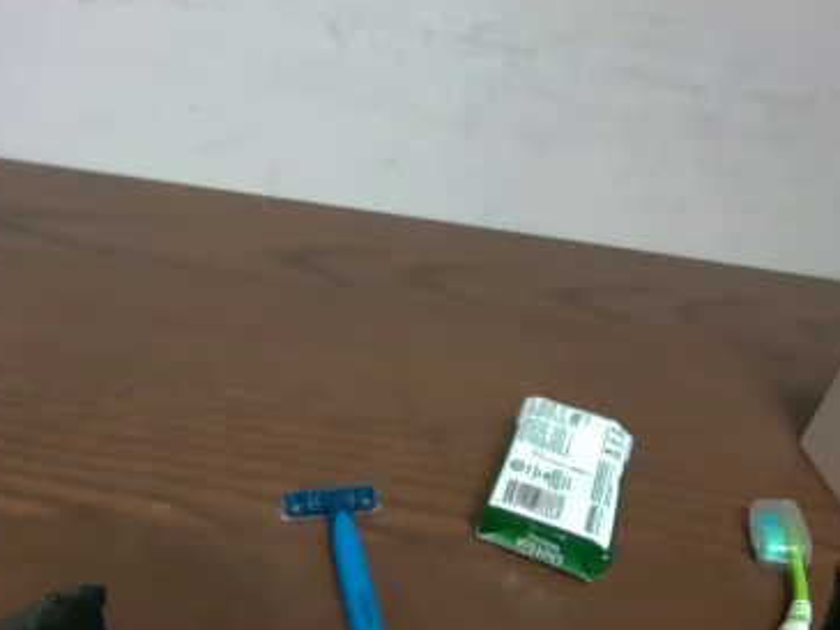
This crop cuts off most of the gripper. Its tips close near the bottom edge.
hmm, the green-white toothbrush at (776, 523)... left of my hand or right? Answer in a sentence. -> With respect to the fingers, the green-white toothbrush at (776, 523) is located on the right.
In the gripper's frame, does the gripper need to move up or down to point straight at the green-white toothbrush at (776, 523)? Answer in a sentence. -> In the end effector's frame, the vertical direction toward the green-white toothbrush at (776, 523) is down.
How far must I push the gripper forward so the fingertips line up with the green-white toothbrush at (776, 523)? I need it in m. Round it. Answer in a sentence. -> The forward distance from the fingertips along the gripper's axis to the green-white toothbrush at (776, 523) is 0.22 metres.
